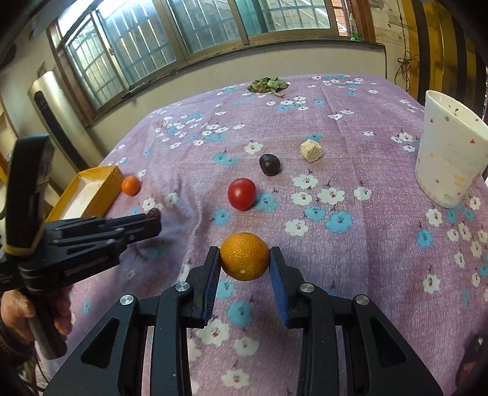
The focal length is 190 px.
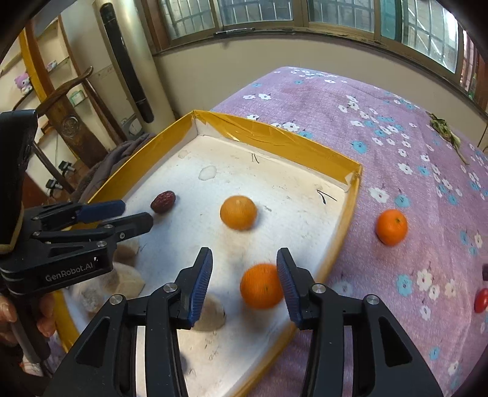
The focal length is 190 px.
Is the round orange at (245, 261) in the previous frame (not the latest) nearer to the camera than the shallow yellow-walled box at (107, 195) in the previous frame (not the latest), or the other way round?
The round orange is the nearer one.

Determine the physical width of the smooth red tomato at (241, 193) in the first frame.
It's about 0.029 metres across.

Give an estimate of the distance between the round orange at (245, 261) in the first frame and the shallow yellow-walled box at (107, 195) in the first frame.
The distance is about 0.306 metres.

